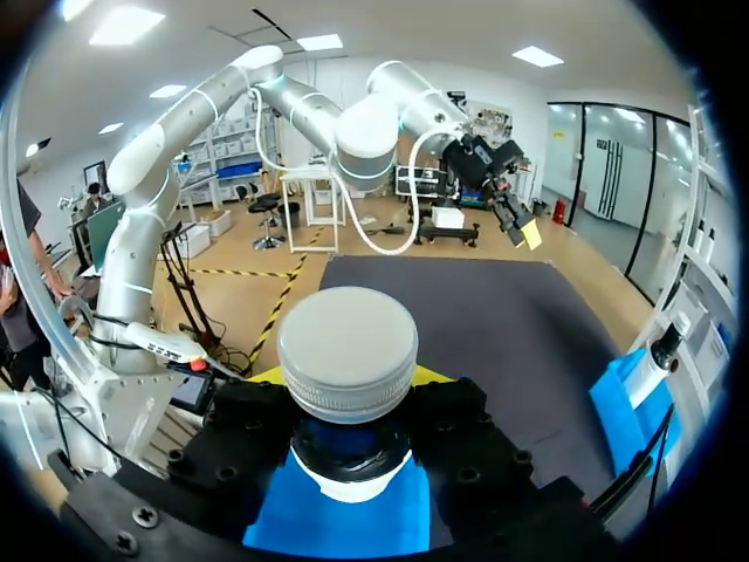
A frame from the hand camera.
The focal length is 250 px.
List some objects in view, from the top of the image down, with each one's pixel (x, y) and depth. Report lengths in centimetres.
1. white box: [247, 143]; 339.9 cm
2. white box: [234, 148]; 343.5 cm
3. blue bin: [231, 171]; 354.7 cm
4. white table: [307, 177]; 192.7 cm
5. white box: [321, 197]; 323.3 cm
6. white box: [441, 217]; 233.2 cm
7. white box: [218, 226]; 263.8 cm
8. white box: [194, 240]; 221.5 cm
9. black stool: [267, 241]; 243.9 cm
10. black tripod: [208, 337]; 120.8 cm

